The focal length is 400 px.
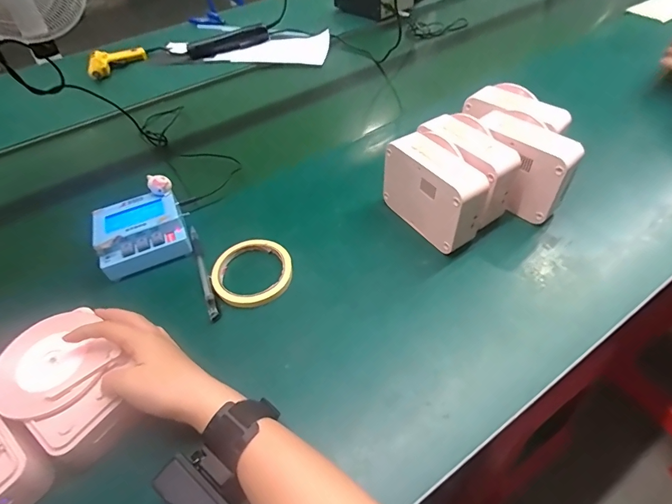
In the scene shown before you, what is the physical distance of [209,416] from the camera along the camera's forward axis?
0.979 feet

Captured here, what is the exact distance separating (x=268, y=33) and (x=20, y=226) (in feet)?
2.28

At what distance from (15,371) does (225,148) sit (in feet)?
1.60

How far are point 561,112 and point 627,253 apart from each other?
0.49 m

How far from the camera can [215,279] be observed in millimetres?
455

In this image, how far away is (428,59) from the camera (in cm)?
100.5

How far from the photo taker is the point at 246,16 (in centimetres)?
119.5

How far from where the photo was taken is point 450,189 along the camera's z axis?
0.41 metres

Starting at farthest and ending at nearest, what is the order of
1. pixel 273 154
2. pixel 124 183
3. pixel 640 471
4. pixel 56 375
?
pixel 640 471, pixel 273 154, pixel 124 183, pixel 56 375

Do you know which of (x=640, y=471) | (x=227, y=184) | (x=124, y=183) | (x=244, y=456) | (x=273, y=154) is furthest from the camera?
(x=640, y=471)

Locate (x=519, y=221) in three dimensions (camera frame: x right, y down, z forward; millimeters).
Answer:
(233, -39, 504)

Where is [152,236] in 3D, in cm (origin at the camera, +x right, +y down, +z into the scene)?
(-22.0, -1.9, 47.5)

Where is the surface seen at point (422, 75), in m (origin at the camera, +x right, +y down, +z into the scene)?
(0.226, -0.460, 1.035)

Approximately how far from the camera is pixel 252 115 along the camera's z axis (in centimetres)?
73.8

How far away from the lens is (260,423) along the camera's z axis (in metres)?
0.30

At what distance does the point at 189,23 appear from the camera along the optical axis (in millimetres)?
1072

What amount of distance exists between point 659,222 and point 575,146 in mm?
498

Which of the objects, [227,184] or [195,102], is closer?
[227,184]

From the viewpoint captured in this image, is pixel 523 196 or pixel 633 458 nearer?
pixel 523 196

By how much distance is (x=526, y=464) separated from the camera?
2.774ft

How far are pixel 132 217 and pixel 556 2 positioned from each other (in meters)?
1.47

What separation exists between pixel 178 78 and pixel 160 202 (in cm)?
47.8

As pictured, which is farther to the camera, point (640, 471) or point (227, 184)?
point (640, 471)
